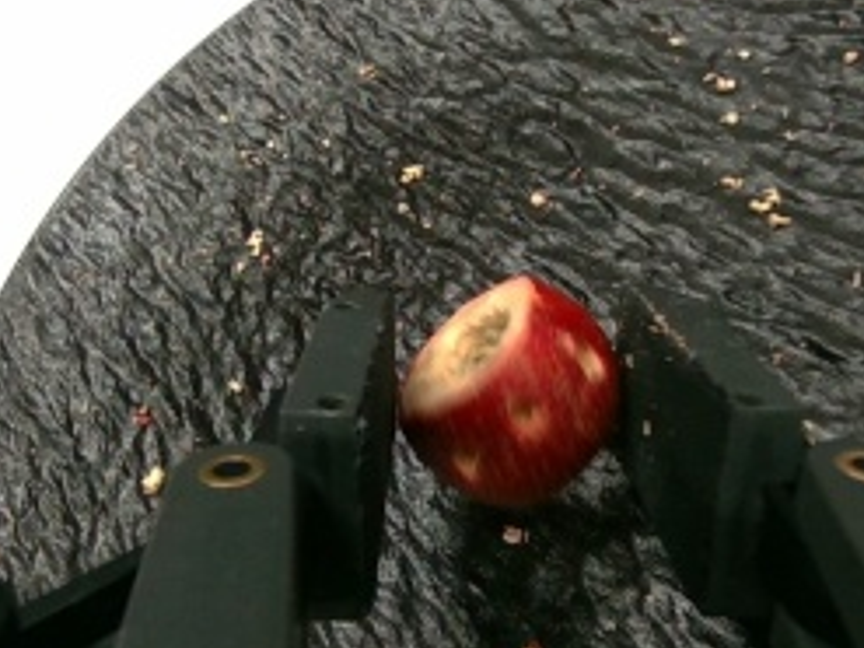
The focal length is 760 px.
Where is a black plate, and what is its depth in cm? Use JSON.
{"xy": [494, 47], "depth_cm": 15.8}
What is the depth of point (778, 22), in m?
0.126
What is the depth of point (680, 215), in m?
0.121
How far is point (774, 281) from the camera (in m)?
0.108
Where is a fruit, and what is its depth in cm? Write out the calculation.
Pixel: (508, 387)
Endpoints: (437, 472), (590, 319)
Size in pixels = √((590 − 437)² + (472 − 319)²) = 216 px
True size ≈ 2.6 cm
Distance from the camera = focal length × true size ÷ size in pixels = 760 × 2.6 ÷ 216 = 9.1 cm
